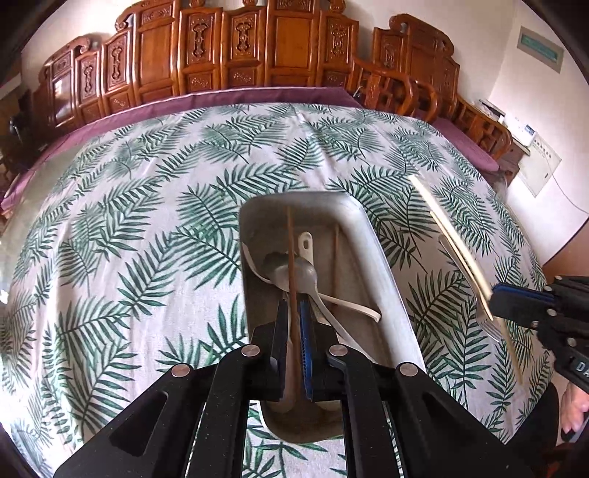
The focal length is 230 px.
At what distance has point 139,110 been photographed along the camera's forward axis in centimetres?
73.7

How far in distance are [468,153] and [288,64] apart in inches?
38.78

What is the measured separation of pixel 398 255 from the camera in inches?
10.15

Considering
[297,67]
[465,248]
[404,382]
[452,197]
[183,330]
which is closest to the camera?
[404,382]

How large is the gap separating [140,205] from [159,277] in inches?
5.05

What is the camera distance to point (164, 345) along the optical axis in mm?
172

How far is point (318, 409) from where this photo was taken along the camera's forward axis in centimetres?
15.6

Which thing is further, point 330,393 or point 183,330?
point 183,330

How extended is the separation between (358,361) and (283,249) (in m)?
0.174

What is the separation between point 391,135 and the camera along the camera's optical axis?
46.0 centimetres

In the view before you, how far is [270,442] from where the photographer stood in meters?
0.137

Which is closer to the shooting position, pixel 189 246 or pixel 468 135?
pixel 189 246

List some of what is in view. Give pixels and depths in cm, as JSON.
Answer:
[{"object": "brown chopstick", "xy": [335, 257], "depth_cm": 24.2}, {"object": "grey metal tray", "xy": [372, 257], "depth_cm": 20.5}]

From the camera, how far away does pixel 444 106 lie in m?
1.056

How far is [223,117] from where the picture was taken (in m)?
0.425

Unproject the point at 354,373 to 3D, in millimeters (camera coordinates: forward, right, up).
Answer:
(67, 20, -41)

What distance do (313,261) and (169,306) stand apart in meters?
0.156

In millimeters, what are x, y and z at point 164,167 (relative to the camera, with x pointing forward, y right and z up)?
(313, -215, 137)
